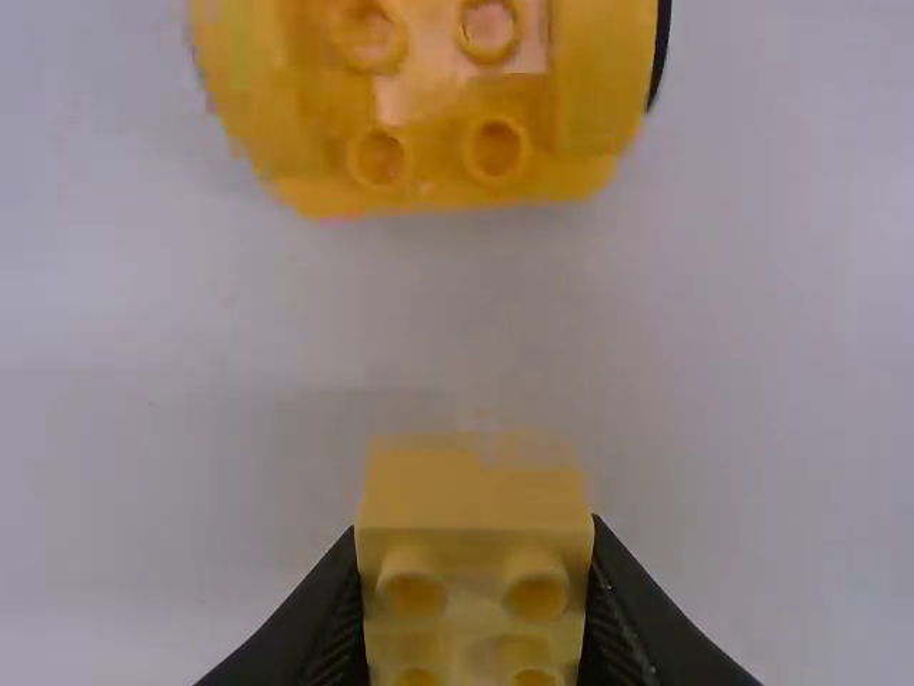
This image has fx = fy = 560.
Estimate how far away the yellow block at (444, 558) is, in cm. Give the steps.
Actual size ≈ 3.3 cm
Edges: (357, 558), (590, 558)
Size in the image = 590 − 357 = 233 px
Distance from the camera = focal length × actual size ÷ size in the image = 560 × 3.3 ÷ 233 = 7.9 cm
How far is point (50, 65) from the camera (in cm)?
9.8
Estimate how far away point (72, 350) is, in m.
0.115
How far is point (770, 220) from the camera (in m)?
0.100
